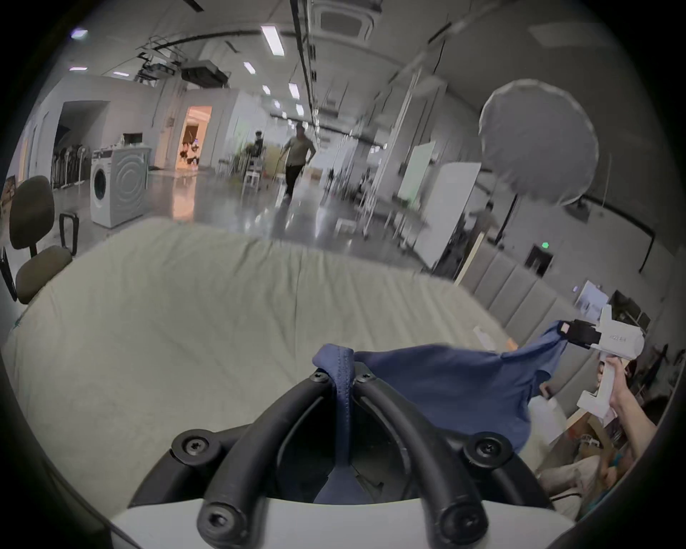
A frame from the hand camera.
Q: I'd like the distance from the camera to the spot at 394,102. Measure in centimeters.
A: 508.5 centimeters
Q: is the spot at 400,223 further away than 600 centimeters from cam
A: No
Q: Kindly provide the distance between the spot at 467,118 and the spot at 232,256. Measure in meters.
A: 7.913 meters
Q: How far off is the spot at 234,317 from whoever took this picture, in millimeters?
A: 458 millimeters
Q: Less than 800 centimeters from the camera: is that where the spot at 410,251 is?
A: Yes
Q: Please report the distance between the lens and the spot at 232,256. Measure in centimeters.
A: 69.6 centimeters
